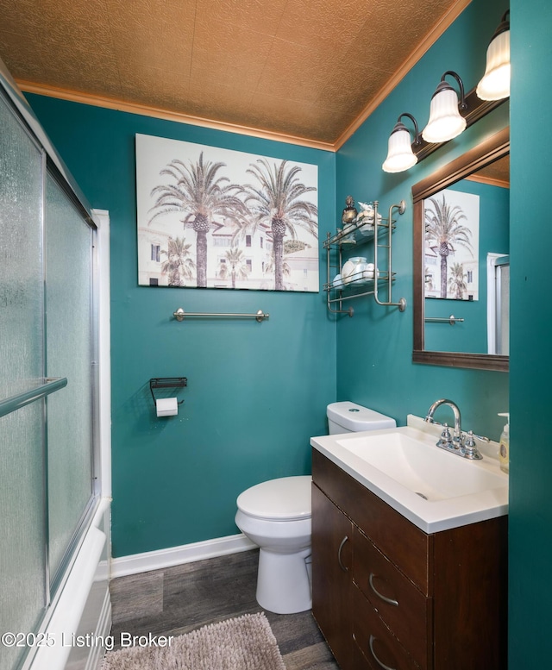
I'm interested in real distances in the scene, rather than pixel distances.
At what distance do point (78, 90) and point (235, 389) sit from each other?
1808 mm

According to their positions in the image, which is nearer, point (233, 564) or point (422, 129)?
point (422, 129)

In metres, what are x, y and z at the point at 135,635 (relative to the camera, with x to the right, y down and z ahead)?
(-0.60, 1.29, 1.32)

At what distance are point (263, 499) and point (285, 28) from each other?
2071mm

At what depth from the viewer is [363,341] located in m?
1.78

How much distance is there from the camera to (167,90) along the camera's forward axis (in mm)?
1595

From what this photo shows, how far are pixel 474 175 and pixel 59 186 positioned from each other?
1567mm

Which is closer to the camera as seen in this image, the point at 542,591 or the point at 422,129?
the point at 542,591

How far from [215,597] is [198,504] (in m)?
0.45

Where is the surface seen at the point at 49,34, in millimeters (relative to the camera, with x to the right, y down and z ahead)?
(-956, -1271, 1298)

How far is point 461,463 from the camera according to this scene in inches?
40.3

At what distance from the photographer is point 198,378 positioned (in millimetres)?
1805

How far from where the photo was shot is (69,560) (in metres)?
1.14

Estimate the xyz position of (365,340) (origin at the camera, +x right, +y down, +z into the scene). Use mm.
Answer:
(513, 30, 1767)

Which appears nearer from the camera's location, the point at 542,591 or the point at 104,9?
the point at 542,591

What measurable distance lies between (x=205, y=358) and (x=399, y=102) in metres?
1.64

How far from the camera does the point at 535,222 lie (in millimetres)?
664

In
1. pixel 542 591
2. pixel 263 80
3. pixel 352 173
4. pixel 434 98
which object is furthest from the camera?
pixel 352 173

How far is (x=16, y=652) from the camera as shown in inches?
30.6

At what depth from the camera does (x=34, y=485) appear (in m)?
0.97

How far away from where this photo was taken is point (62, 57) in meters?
1.41

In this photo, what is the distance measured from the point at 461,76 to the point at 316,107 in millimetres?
793

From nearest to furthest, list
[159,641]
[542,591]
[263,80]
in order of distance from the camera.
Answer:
[542,591], [159,641], [263,80]
